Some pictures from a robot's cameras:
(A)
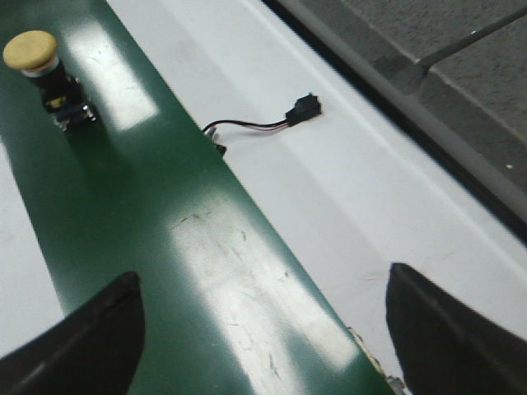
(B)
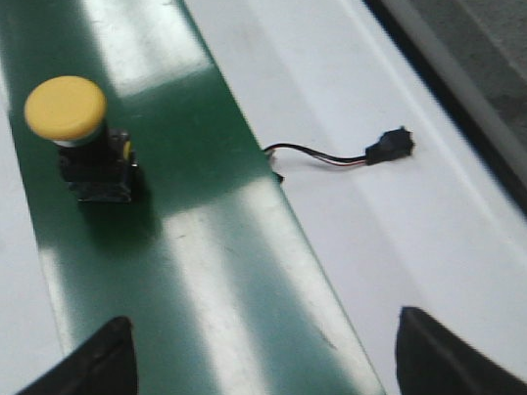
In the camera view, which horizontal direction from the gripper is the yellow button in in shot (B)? left
